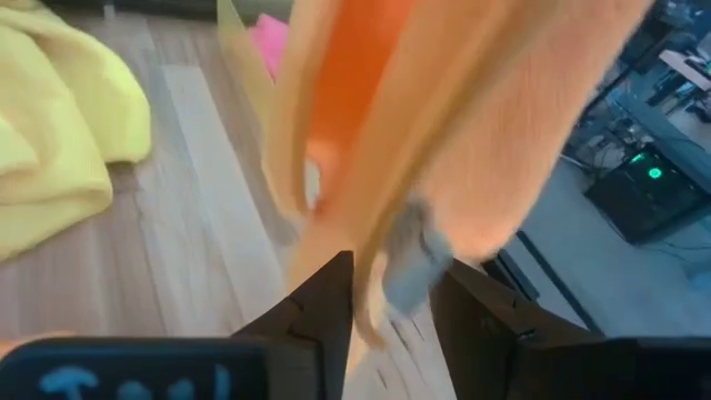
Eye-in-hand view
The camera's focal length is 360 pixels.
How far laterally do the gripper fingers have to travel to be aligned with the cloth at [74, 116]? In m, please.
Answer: 0.259 meters left.
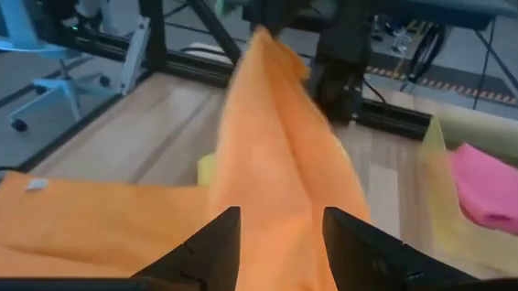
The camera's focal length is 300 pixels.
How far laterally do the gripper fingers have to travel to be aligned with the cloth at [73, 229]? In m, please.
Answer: 0.217 meters left.
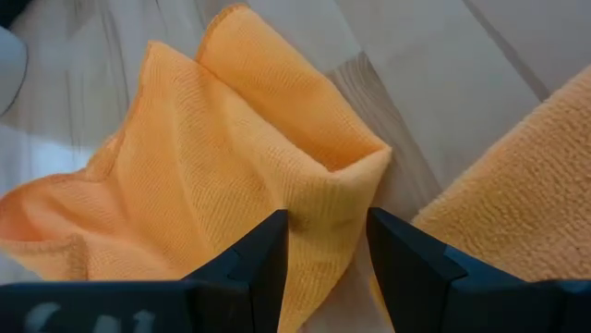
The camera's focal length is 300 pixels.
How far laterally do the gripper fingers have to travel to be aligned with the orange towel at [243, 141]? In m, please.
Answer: 0.035 meters left.
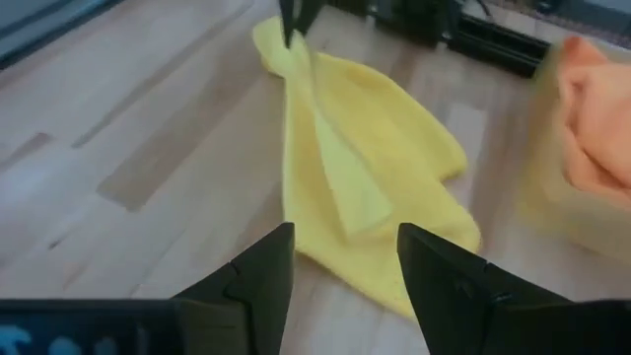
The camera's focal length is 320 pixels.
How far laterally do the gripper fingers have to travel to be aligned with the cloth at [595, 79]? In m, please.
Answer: 0.258 meters right.
